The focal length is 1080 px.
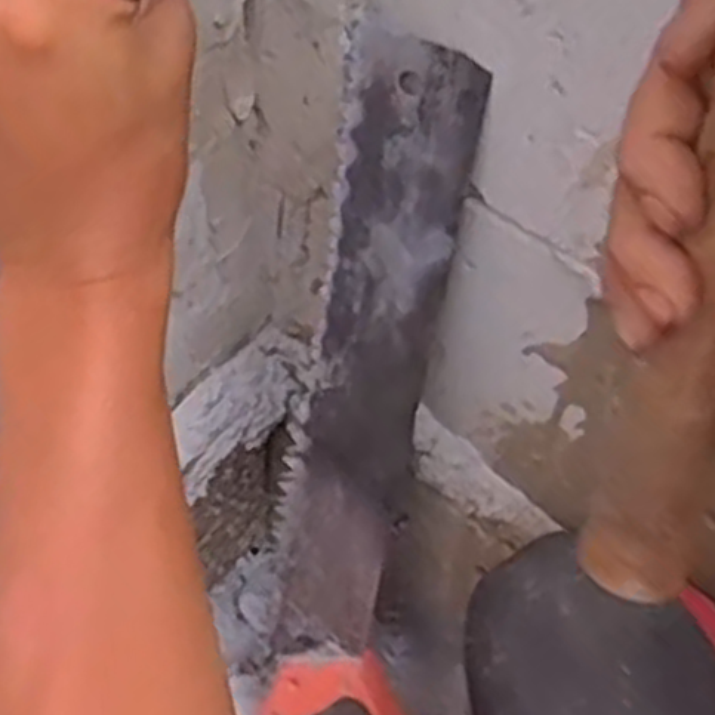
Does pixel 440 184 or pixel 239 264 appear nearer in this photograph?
pixel 440 184

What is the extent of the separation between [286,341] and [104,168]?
0.400 metres

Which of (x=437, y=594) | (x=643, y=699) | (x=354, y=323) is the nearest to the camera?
(x=643, y=699)

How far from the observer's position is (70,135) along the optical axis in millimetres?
295

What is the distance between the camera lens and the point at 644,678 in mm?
500

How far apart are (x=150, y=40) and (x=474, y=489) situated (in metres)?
0.403

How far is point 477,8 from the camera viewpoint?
0.438 m

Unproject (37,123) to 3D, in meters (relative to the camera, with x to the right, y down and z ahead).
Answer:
(-0.086, -0.063, 0.291)

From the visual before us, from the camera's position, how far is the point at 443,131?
475mm

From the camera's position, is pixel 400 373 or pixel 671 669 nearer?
pixel 671 669

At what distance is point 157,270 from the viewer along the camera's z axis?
0.330 m

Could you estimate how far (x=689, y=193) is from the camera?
0.822ft

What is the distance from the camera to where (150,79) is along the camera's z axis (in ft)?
1.016

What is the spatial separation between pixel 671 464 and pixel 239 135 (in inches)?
12.40

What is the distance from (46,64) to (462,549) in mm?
491

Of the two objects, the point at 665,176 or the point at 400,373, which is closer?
the point at 665,176

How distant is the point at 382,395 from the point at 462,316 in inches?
2.38

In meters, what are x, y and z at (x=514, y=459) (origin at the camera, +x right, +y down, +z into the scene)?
(0.090, 0.058, 0.622)

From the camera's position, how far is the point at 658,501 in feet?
1.099

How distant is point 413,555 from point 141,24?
0.482m

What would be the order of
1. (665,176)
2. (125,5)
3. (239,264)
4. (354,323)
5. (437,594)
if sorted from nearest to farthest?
(665,176)
(125,5)
(354,323)
(239,264)
(437,594)

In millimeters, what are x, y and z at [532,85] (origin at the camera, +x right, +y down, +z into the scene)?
(73, -114, 444)

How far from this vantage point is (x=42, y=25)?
27.6cm
